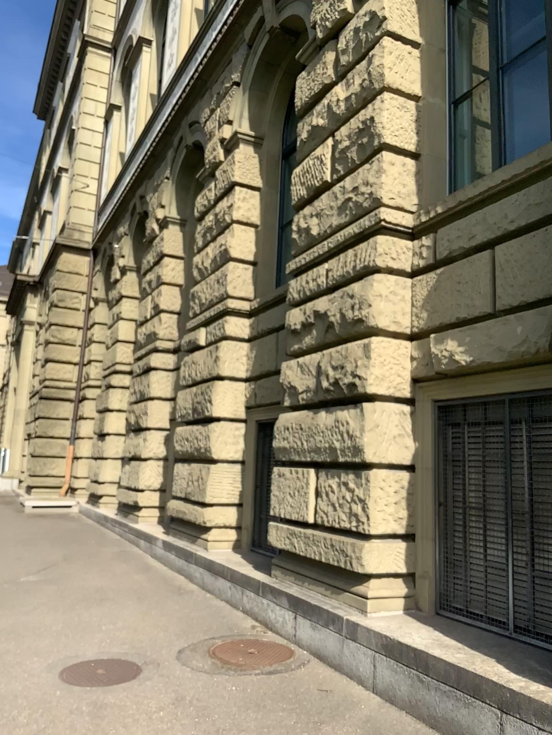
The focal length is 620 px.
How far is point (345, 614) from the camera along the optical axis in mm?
4305

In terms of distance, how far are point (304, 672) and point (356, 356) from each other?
7.52 feet

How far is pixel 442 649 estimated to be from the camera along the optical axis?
11.9ft

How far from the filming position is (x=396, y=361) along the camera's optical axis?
4750 millimetres

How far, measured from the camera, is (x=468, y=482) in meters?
4.40

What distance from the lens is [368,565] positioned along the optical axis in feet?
14.7

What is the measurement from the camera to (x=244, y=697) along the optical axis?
373 cm

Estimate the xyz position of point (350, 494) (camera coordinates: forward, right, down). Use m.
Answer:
(4.72, 0.58, 1.03)

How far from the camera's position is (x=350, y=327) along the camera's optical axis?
4.95 metres

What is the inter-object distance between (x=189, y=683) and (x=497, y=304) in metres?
3.12

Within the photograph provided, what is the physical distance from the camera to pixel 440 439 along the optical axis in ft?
15.2

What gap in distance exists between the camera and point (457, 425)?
455 centimetres

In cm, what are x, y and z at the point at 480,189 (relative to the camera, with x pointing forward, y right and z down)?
(429, 143, -118)

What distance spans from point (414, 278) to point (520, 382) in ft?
4.23

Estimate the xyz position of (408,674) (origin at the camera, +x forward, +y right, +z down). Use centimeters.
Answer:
(362, 78, 185)

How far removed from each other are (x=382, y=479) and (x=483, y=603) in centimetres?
105
